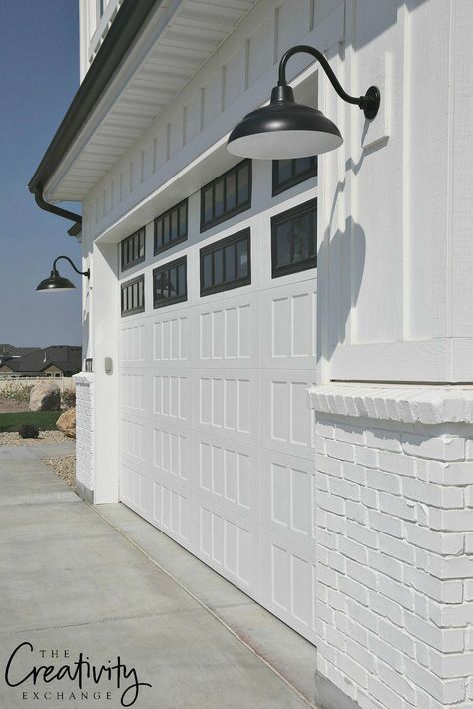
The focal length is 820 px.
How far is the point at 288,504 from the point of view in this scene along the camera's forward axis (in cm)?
526

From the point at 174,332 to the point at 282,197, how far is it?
2.86 meters

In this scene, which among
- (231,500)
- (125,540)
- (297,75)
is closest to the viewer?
(297,75)

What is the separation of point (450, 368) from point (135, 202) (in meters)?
5.76

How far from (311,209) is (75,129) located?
13.2ft

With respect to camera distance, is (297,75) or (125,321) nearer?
(297,75)

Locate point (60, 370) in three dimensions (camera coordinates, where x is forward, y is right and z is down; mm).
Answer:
(56406, -12076, 1095)

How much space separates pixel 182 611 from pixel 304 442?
1.68 metres

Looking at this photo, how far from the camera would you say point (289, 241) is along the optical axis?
5.32 metres

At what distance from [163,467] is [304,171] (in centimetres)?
413

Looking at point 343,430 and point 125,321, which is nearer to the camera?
point 343,430

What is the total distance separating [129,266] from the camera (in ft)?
32.3

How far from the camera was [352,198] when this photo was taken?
3.94 metres

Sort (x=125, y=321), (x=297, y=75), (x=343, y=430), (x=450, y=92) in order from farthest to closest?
(x=125, y=321), (x=297, y=75), (x=343, y=430), (x=450, y=92)

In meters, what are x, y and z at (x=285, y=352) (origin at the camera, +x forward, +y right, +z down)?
(5.33, 0.32, -0.01)

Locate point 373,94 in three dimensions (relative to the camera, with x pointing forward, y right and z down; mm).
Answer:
(3715, 620, -1176)

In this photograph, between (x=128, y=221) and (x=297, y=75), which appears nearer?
(x=297, y=75)

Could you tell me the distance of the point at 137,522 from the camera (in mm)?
9016

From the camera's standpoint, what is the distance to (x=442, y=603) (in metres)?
3.00

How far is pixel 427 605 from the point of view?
3.08 m

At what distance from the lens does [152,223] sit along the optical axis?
28.8ft

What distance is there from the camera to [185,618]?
5.62 metres

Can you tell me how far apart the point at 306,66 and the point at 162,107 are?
2954 mm
